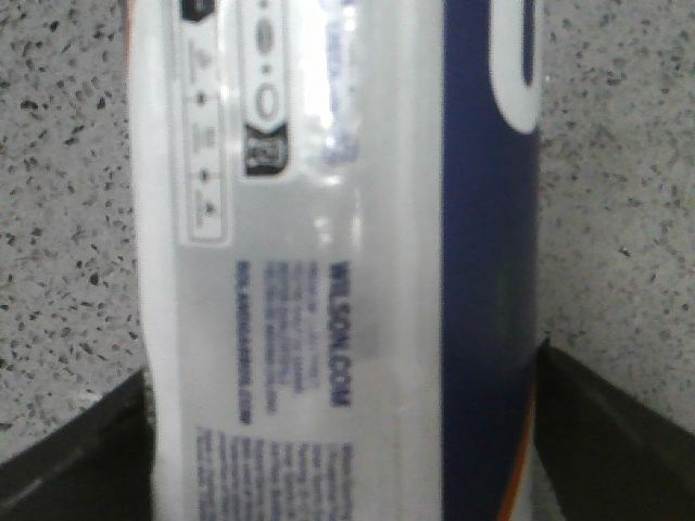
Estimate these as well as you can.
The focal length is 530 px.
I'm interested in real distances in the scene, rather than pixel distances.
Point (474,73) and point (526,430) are 5.7 cm apart.
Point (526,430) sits 8.8 cm from the camera.
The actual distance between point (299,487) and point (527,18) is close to 7.1 cm.
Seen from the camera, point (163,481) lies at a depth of 8.0 cm.
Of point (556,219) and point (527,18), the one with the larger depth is point (556,219).
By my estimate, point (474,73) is 6.8 cm from the camera.
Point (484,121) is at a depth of 7.0 cm.
